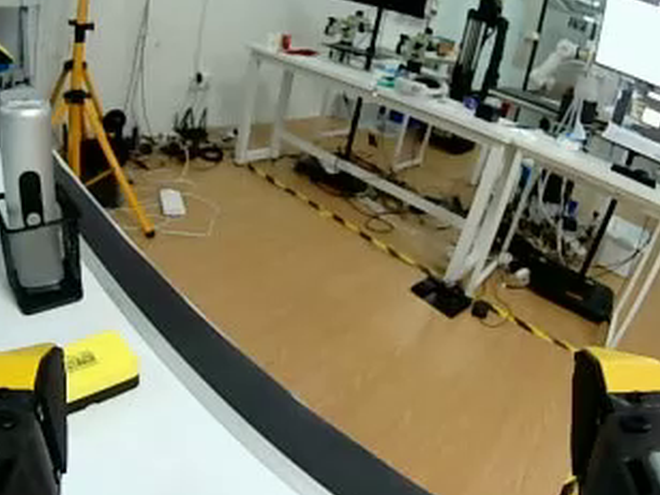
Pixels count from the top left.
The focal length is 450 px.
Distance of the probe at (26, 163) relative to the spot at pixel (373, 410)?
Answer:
1.25 m
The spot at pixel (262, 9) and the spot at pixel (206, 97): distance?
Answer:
0.78 m
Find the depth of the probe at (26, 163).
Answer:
0.32 m
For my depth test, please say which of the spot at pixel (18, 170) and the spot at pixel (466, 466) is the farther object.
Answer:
The spot at pixel (466, 466)
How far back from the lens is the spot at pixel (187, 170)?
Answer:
2.50 m
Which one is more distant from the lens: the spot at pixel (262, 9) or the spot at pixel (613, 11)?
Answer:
The spot at pixel (262, 9)
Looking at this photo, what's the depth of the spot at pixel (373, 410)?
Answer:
1.36 m
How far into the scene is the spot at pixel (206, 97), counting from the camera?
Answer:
2.92 m
